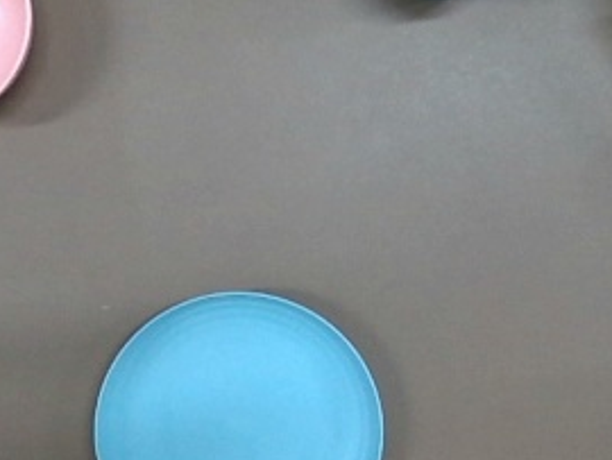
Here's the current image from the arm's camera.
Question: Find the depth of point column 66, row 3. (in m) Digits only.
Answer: 0.604

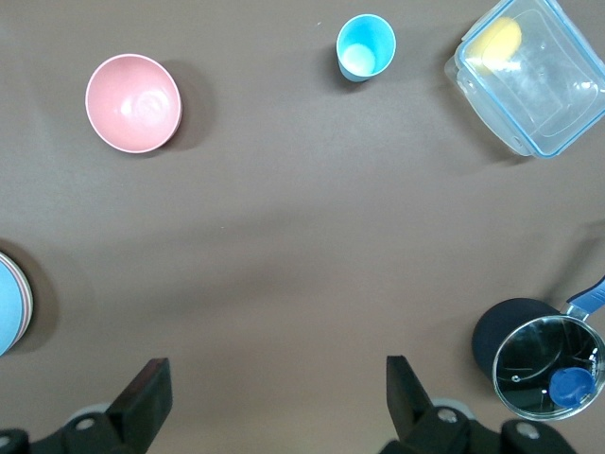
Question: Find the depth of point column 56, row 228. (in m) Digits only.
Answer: 0.601

